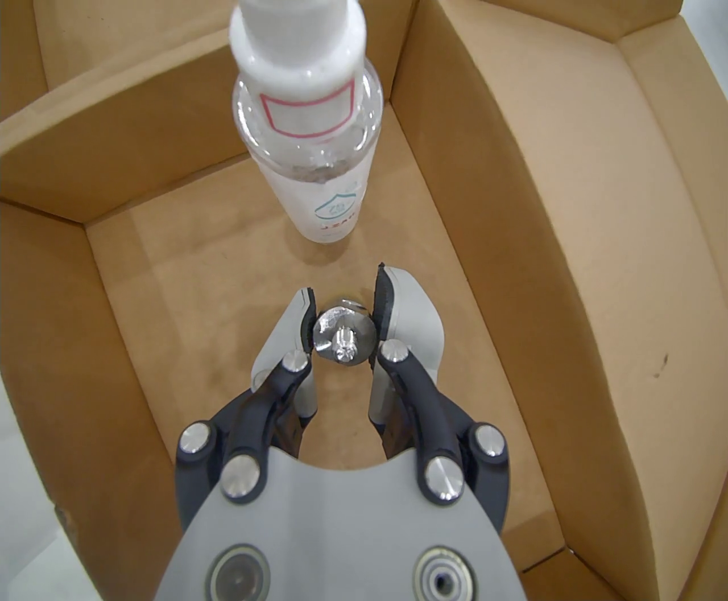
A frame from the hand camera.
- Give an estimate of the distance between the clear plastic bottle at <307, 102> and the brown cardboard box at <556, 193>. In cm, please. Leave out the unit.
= 10.3
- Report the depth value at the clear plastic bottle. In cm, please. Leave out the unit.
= 5.3
